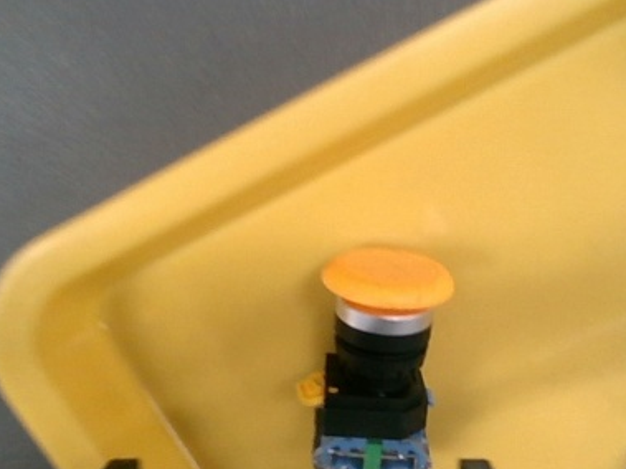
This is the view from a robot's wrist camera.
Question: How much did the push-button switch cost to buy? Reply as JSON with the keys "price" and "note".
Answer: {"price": null, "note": "I can't tell the price from the photo."}

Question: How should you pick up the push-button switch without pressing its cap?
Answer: Gently, by the sides of its body.

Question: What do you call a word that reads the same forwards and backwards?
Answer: A palindrome.

Question: How far does the camera sit from point [506, 37]? (Unit: meters) Leave out the unit.
Answer: 0.163

Question: Work out how far the orange-capped switch at pixel [377, 370] is from the camera's viewpoint. (Unit: meters) Leave out the unit.
Answer: 0.182

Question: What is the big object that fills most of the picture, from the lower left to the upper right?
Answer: It is a yellow plastic tray with a raised rim.

Question: What's the as-the-crow-flies distance from point [535, 182] to the orange-capped switch at pixel [377, 370]? (Unit: meters) Leave out the unit.
Answer: 0.078

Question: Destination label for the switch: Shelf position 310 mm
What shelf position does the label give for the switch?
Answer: The label gives a shelf position of 310 mm.

